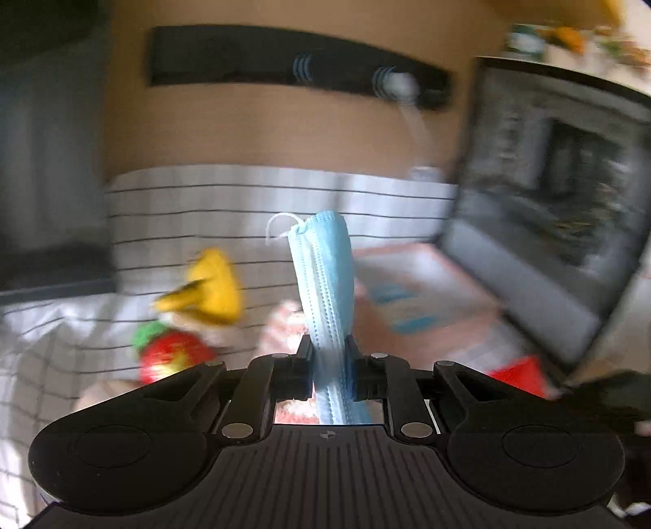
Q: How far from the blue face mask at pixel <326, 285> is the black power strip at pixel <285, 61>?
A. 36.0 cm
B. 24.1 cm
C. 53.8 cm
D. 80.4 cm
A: A
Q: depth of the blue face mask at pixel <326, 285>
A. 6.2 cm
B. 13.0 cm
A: B
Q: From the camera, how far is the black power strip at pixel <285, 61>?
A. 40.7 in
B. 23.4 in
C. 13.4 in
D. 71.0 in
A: C
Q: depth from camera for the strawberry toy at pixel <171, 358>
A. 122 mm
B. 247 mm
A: B
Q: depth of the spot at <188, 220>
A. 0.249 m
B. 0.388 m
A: B
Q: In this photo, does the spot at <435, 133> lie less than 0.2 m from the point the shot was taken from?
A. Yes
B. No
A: B
